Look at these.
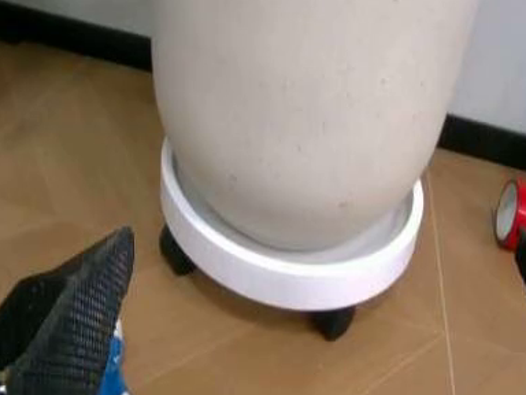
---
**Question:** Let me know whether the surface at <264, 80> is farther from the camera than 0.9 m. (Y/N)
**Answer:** N.

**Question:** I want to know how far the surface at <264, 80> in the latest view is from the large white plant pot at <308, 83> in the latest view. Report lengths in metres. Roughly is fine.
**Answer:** Measured point to point, the surface at <264, 80> in the latest view and the large white plant pot at <308, 83> in the latest view are 0.04 m apart.

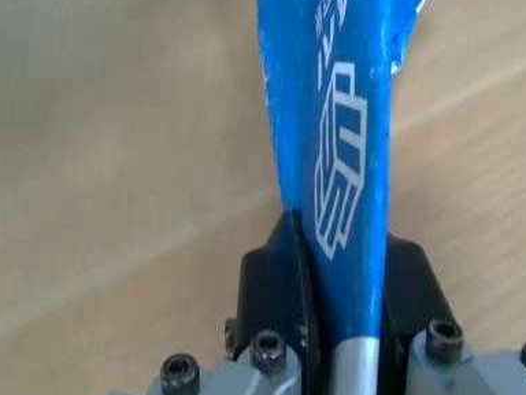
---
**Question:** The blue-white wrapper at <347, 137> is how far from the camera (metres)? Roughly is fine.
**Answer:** The range from the camera to the blue-white wrapper at <347, 137> is 0.10 m.

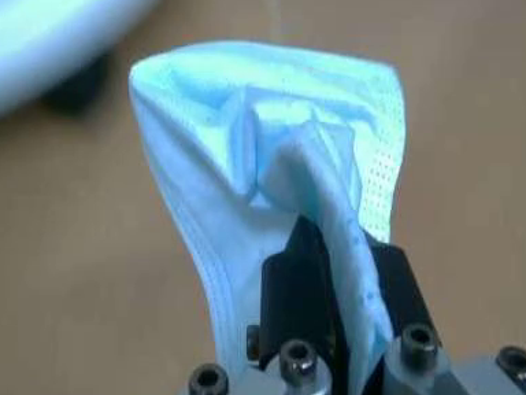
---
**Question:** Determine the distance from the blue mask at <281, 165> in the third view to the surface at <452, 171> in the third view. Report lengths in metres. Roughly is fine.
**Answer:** Between the blue mask at <281, 165> in the third view and the surface at <452, 171> in the third view, the distance is 0.24 m.

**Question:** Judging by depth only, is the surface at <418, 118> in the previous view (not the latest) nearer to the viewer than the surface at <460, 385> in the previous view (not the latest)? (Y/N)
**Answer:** N.

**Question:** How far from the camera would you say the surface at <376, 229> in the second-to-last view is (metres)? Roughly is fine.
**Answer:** The camera is separated from the surface at <376, 229> in the second-to-last view by 0.09 m.

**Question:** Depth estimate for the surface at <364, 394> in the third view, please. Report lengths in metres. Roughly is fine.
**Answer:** The surface at <364, 394> in the third view has a depth from the camera of 0.10 m.

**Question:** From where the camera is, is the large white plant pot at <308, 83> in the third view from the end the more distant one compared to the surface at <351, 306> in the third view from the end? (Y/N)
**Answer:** N.

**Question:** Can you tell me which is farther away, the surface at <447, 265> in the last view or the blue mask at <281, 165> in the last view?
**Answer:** Between the blue mask at <281, 165> in the last view and the surface at <447, 265> in the last view, the one that lies farther from the camera is the surface at <447, 265> in the last view.

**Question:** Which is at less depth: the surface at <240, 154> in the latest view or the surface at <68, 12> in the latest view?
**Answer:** Of the surface at <240, 154> in the latest view and the surface at <68, 12> in the latest view, the one in front from the camera's view is the surface at <240, 154> in the latest view.

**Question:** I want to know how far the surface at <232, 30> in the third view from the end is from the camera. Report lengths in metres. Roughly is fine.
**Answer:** From where the picture was taken, the surface at <232, 30> in the third view from the end is about 0.43 m away.

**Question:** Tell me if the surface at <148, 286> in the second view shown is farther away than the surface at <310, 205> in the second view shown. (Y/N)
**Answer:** Y.

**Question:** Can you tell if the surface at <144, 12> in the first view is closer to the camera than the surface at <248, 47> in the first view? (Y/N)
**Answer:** N.

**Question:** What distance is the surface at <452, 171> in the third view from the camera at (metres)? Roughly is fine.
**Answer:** Measured from the camera, the surface at <452, 171> in the third view is 0.33 m away.

